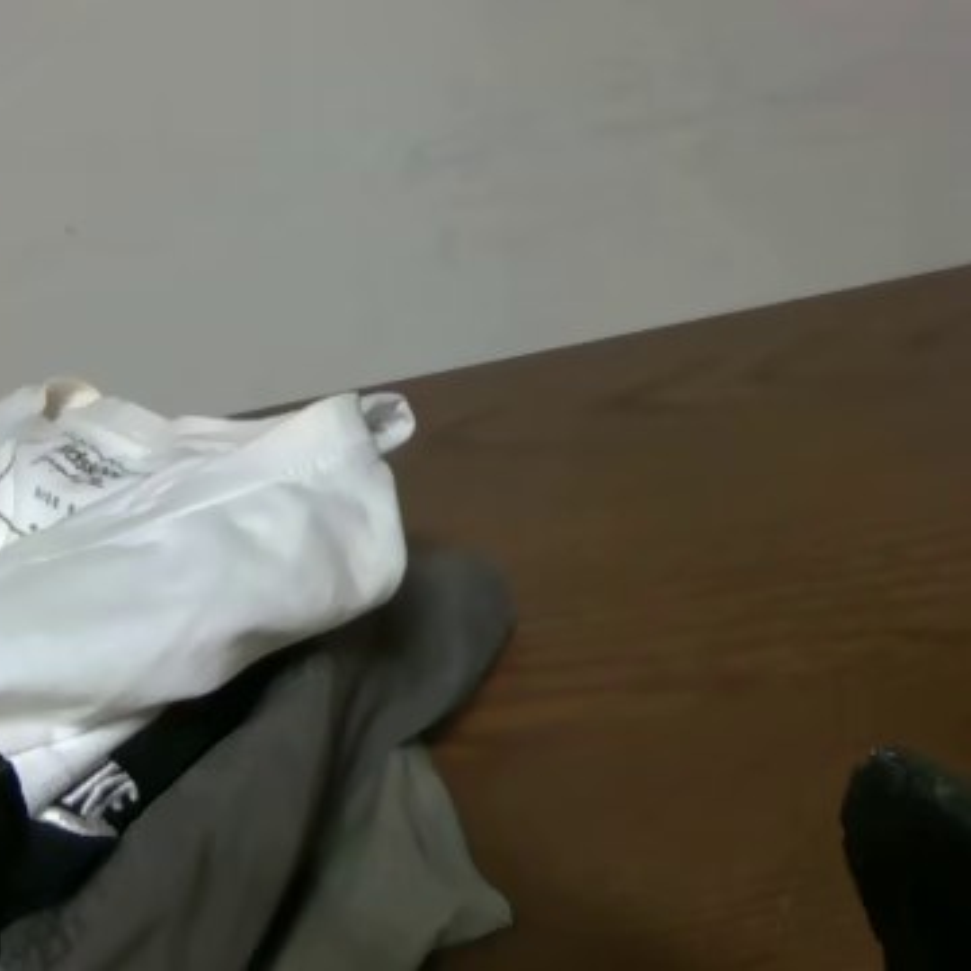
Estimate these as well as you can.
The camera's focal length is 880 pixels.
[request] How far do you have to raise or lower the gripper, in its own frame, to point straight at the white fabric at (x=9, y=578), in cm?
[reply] down: 5.3
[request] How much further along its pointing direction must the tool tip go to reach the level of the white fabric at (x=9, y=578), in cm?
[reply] 12.9
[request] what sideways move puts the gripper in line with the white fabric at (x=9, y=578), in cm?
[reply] left: 11.5
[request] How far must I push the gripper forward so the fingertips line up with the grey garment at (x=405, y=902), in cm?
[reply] 9.7
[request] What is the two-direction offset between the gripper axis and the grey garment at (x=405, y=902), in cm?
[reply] left: 0.8 / down: 14.0
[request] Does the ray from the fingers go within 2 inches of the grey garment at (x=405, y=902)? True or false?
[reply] false
